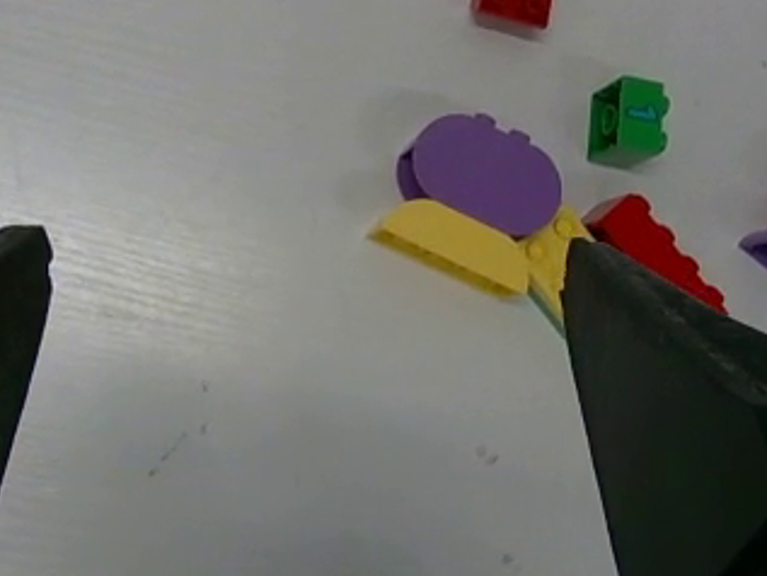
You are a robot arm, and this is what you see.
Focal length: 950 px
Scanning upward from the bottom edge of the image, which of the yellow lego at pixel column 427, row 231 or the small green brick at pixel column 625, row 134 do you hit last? the small green brick
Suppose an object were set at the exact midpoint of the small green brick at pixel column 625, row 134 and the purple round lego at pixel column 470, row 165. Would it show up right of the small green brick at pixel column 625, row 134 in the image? no
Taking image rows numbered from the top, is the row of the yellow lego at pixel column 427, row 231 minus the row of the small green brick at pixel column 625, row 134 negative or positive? positive
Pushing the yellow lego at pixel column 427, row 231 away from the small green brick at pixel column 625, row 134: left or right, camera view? left
